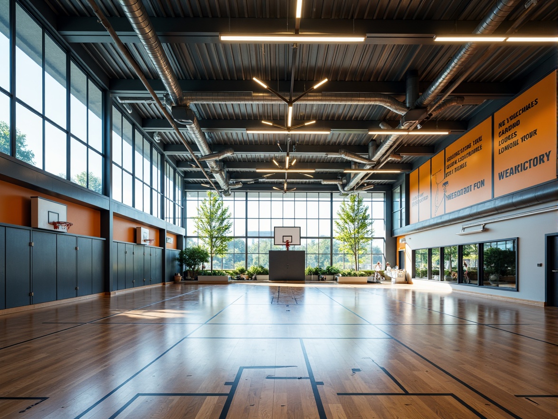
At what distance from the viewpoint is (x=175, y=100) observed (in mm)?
12354

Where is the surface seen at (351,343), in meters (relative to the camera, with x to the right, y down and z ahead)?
(1.19, 2.19, 5.98)

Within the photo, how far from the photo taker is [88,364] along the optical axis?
15.6 ft

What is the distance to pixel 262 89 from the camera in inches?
497

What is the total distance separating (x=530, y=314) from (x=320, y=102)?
8.82 meters

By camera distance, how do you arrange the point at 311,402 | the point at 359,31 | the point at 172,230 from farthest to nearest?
the point at 172,230 > the point at 359,31 > the point at 311,402

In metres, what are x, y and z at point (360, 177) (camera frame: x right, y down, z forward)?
(5.06, -2.00, 22.67)

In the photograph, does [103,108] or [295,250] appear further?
[295,250]

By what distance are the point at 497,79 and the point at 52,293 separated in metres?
16.5

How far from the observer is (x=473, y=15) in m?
9.61

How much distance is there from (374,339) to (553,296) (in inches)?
355

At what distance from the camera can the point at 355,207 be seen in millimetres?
28167

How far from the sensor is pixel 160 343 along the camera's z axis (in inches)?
235

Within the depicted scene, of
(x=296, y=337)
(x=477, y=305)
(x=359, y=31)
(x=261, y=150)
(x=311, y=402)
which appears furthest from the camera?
(x=261, y=150)

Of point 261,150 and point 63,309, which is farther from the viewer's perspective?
point 261,150

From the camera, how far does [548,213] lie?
12.0 m

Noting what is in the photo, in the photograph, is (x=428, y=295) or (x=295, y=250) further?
(x=295, y=250)

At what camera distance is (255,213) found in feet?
101

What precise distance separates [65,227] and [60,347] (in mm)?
7110

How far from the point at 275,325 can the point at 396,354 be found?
2950 mm

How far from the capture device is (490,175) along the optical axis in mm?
15032

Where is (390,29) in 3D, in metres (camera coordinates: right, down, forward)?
(2.92, -4.72, 9.56)

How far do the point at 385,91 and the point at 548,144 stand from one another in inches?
214
